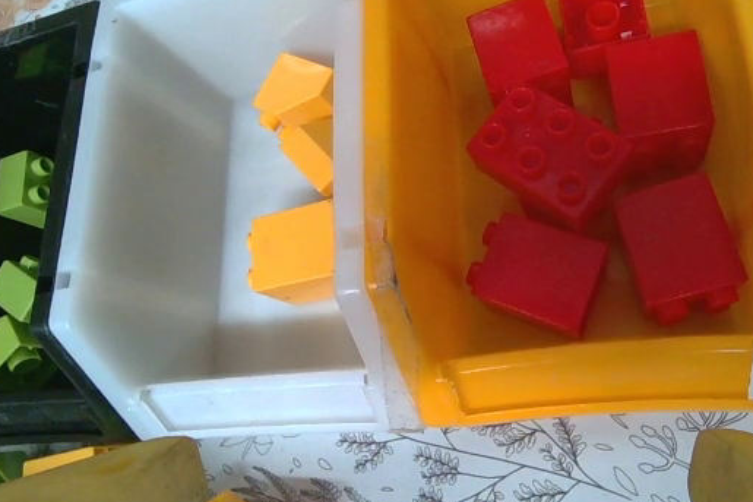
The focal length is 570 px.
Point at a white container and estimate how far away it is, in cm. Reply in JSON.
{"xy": [196, 356], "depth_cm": 25.1}
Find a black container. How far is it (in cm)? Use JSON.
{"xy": [28, 70], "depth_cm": 26.7}
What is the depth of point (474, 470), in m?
0.218
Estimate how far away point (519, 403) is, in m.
0.184
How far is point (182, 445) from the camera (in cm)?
8.7
